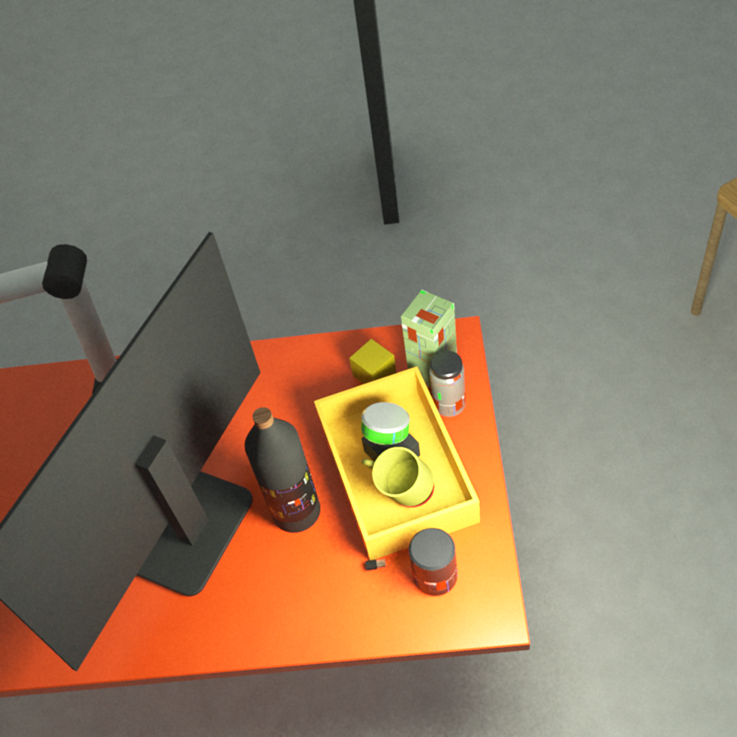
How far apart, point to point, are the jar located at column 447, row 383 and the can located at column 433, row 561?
1.1 ft
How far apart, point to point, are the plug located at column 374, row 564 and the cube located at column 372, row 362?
1.3 ft
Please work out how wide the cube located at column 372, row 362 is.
0.3 ft
